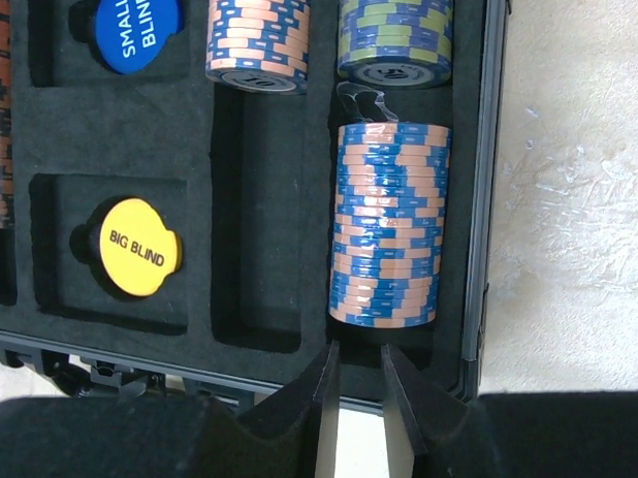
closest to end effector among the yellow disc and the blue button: the yellow disc
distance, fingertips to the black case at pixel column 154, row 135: 12.7 cm
